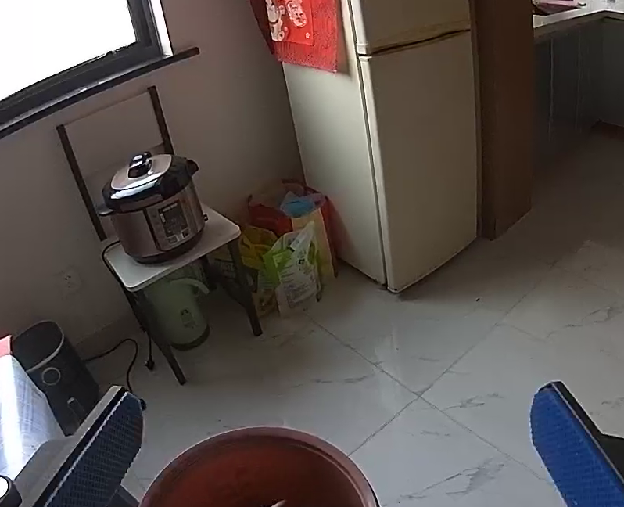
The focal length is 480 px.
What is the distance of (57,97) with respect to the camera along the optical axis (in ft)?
4.534

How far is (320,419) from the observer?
133.1 centimetres

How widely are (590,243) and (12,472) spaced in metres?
1.993

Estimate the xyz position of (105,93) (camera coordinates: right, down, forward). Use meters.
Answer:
(-0.672, -0.515, 1.400)

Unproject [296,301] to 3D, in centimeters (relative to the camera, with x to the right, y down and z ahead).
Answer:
(-5.5, 17.2, 171.9)

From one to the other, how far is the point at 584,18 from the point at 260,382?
2311 mm

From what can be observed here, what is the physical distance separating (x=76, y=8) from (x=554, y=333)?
6.401ft

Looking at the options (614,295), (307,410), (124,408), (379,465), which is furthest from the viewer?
(614,295)

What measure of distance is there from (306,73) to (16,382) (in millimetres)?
1254

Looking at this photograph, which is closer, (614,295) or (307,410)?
(307,410)

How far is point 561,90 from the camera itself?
2.125 metres

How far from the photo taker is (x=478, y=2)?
1.392m

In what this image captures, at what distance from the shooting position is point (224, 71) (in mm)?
1623

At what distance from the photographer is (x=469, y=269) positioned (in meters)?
1.754

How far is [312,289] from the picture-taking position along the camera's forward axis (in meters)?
1.738

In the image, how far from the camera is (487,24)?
4.663 ft

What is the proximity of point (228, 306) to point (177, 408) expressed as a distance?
484 millimetres

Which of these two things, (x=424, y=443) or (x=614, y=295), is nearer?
(x=424, y=443)

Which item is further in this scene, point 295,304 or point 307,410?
point 295,304

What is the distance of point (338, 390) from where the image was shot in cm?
140.9

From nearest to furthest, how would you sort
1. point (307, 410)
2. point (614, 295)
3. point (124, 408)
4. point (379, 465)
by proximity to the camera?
point (124, 408) → point (379, 465) → point (307, 410) → point (614, 295)

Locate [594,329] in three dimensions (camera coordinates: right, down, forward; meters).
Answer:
(0.930, 0.255, 1.380)

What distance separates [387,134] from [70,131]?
0.999 meters
